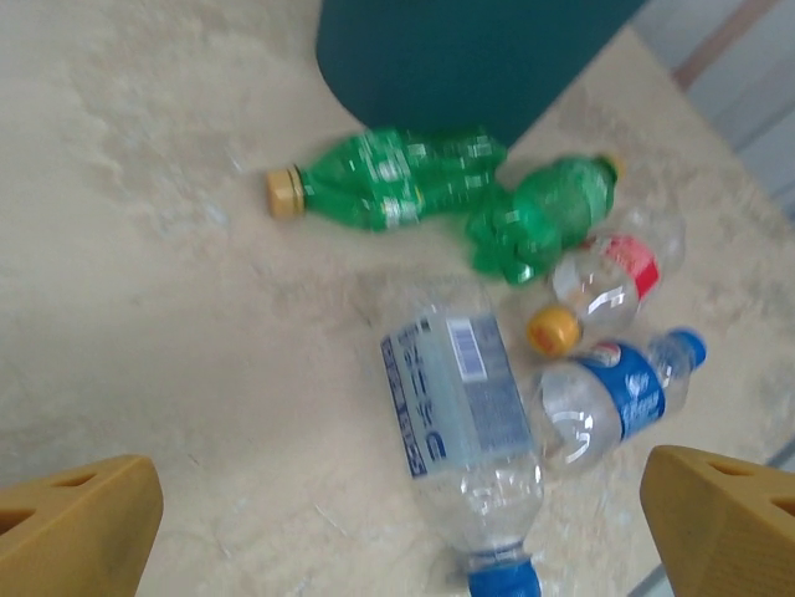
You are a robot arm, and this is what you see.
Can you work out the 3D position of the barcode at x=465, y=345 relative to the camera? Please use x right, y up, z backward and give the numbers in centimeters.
(3.7, -2.5, -24.7)
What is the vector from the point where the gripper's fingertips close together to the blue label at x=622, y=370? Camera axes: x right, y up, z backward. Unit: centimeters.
(13.0, -0.8, -18.0)
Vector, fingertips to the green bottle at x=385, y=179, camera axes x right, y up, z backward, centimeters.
(-0.5, 10.7, -20.9)
